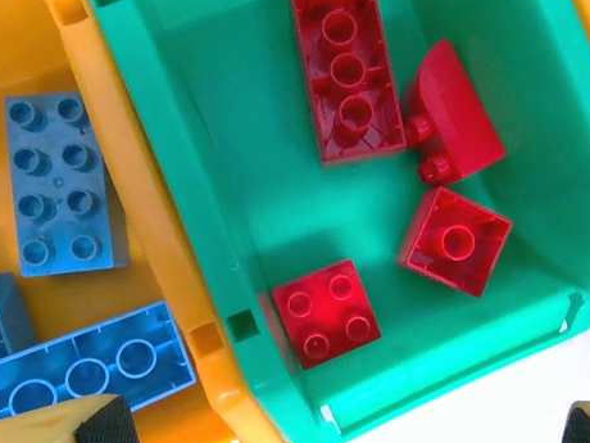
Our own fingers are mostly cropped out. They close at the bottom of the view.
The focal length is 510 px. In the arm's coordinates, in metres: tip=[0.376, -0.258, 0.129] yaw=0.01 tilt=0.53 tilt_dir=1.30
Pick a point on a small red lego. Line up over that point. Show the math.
Small red lego: pixel (323, 308)
Going straight down, the gripper lands at: (307, 347)
Offset right in the picture ~ 0.006 m
Offset up in the picture ~ 0.014 m
Picture right, in the arm's axes = (cos(yaw), sin(yaw)) = (cos(0.01), sin(0.01)) = (1.000, 0.010)
Picture up, in the arm's axes = (-sin(yaw), cos(yaw)) = (-0.010, 1.000)
Move = offset right * picture right + offset up * picture up = 0.006 * (1.000, 0.010) + 0.014 * (-0.010, 1.000) = (0.006, 0.014) m
Target = tip + move = (0.376, -0.258) + (0.006, 0.014) = (0.382, -0.244) m
Length of the move = sqrt(0.006**2 + 0.014**2) = 0.015 m
Lined up before the move (within 0.02 m)? 0.015 < 0.02, so yes
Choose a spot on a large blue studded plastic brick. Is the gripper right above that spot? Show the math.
Large blue studded plastic brick: pixel (71, 227)
Going straight down, the gripper lands at: (307, 347)
Offset right in the picture ~ -0.083 m
Offset up in the picture ~ 0.042 m
Picture right, in the arm's axes = (cos(yaw), sin(yaw)) = (cos(0.01), sin(0.01)) = (1.000, 0.010)
Picture up, in the arm's axes = (-sin(yaw), cos(yaw)) = (-0.010, 1.000)
Move = offset right * picture right + offset up * picture up = -0.083 * (1.000, 0.010) + 0.042 * (-0.010, 1.000) = (-0.083, 0.041) m
Target = tip + move = (0.376, -0.258) + (-0.083, 0.041) = (0.293, -0.217) m
Length of the move = sqrt((-0.083)**2 + 0.041**2) = 0.093 m
Lined up (within 0.02 m)? 0.093 >= 0.02, so no
